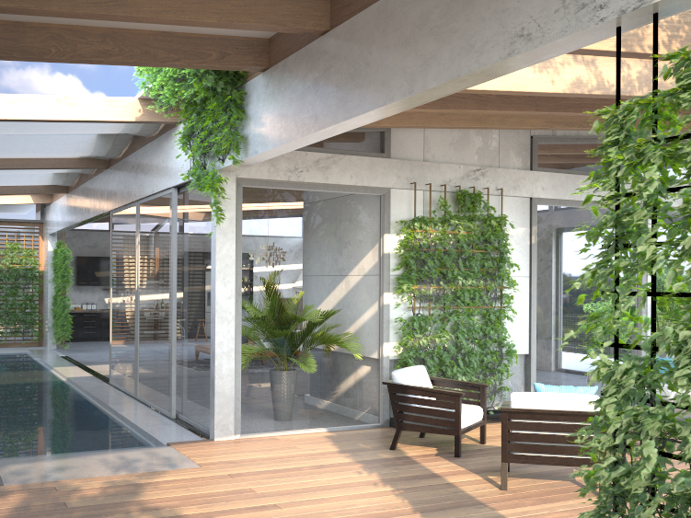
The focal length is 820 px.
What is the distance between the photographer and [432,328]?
9.35 m

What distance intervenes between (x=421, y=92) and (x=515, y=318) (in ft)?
18.3

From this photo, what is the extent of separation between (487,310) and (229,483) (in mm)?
4246

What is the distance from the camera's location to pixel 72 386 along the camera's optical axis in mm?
12812

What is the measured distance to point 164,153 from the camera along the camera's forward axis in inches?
392

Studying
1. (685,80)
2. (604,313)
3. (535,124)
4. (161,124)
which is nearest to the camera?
(685,80)

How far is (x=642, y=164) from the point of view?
10.9 ft

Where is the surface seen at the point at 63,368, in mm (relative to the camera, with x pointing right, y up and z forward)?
(-5227, -2033, 14968)

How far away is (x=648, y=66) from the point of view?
7819 mm

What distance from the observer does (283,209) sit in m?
8.55

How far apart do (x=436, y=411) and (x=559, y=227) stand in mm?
3743

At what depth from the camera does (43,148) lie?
37.7ft

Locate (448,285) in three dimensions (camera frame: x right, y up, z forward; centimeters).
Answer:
(117, -30, 928)

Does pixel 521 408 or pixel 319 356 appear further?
pixel 319 356

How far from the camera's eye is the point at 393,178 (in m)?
9.11

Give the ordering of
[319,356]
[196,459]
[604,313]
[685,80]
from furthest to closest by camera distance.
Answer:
[319,356], [196,459], [604,313], [685,80]

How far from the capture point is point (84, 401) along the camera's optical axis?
11241 mm

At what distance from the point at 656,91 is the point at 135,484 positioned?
4783mm

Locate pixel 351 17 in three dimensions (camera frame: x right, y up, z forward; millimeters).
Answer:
(42, 1641, 5613)

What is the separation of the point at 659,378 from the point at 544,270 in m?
6.82

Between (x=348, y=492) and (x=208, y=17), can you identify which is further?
(x=348, y=492)

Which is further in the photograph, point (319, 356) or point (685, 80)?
point (319, 356)

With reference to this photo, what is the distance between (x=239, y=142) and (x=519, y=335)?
4424 mm
